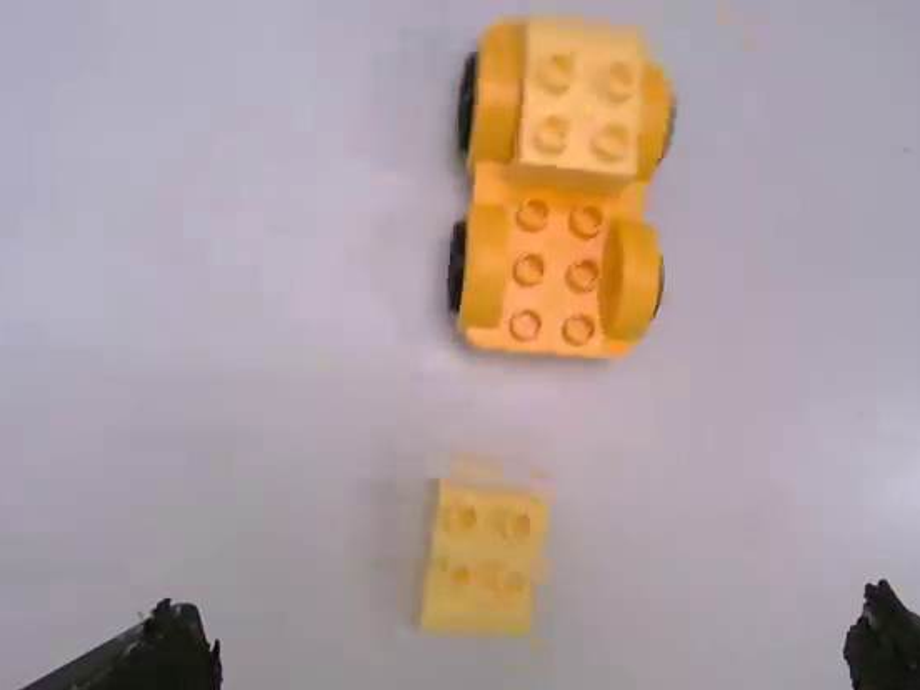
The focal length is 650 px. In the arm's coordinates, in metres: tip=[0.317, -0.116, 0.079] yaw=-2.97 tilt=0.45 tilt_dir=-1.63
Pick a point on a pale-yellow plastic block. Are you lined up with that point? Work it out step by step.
Pale-yellow plastic block: pixel (487, 549)
Going straight down, the gripper lands at: (485, 519)
Offset right in the picture ~ 0.000 m
Offset up in the picture ~ -0.009 m
Picture right, in the arm's axes = (cos(yaw), sin(yaw)) = (cos(-2.97), sin(-2.97)) = (-0.985, -0.171)
Picture up, in the arm's axes = (-sin(yaw), cos(yaw)) = (0.171, -0.985)
Move = offset right * picture right + offset up * picture up = 0.000 * (-0.985, -0.171) + (-0.009) * (0.171, -0.985) = (-0.002, 0.009) m
Target = tip + move = (0.317, -0.116) + (-0.002, 0.009) = (0.315, -0.107) m
Distance to move = sqrt((-0.002)**2 + 0.009**2) = 0.009 m
Lined up (within 0.02 m)? 0.009 < 0.02, so yes
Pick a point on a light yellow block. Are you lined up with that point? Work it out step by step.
Light yellow block: pixel (582, 80)
Going straight down, the gripper lands at: (485, 519)
Offset right in the picture ~ 0.025 m
Offset up in the picture ~ 0.115 m
Picture right, in the arm's axes = (cos(yaw), sin(yaw)) = (cos(-2.97), sin(-2.97)) = (-0.985, -0.171)
Picture up, in the arm's axes = (-sin(yaw), cos(yaw)) = (0.171, -0.985)
Move = offset right * picture right + offset up * picture up = 0.025 * (-0.985, -0.171) + 0.115 * (0.171, -0.985) = (-0.005, -0.118) m
Target = tip + move = (0.317, -0.116) + (-0.005, -0.118) = (0.312, -0.234) m
Distance to move = sqrt((-0.005)**2 + (-0.118)**2) = 0.118 m
Lined up (within 0.02 m)? 0.118 >= 0.02, so no
